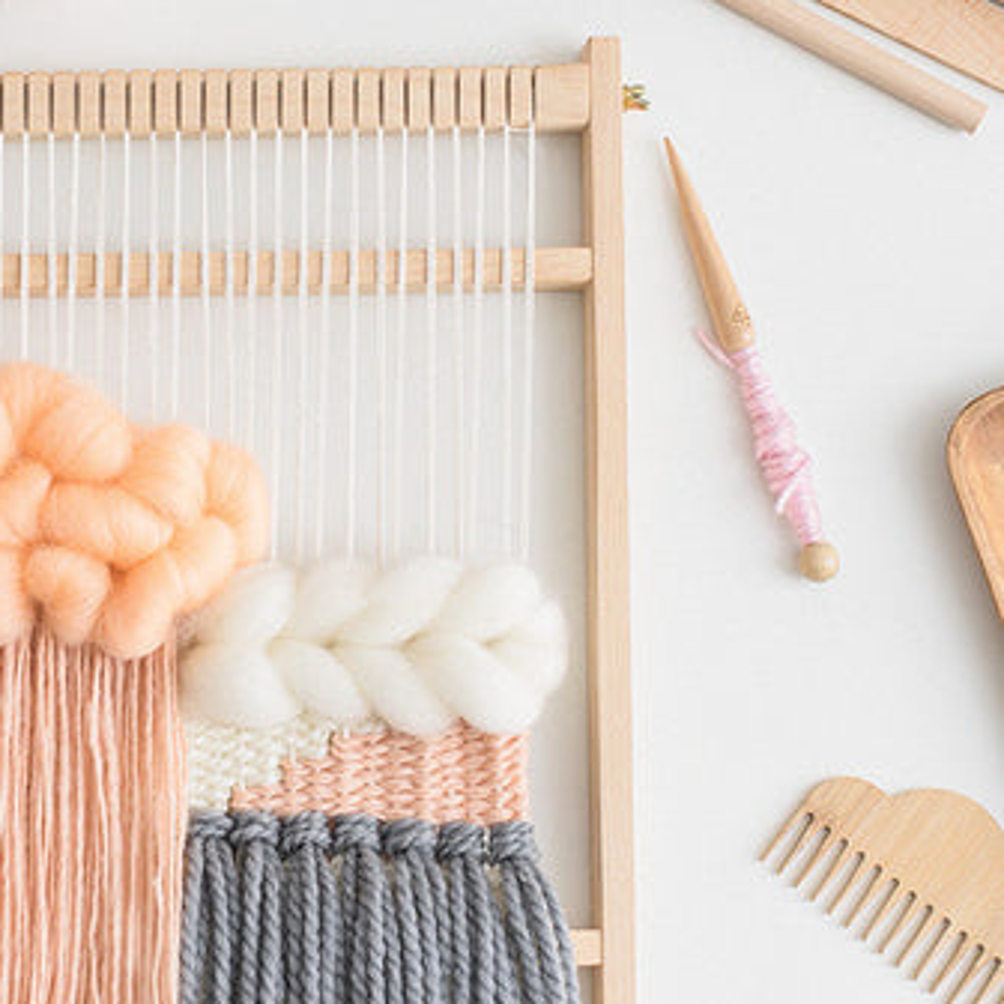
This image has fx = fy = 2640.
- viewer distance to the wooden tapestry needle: 0.909 m
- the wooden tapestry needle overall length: 0.160 m
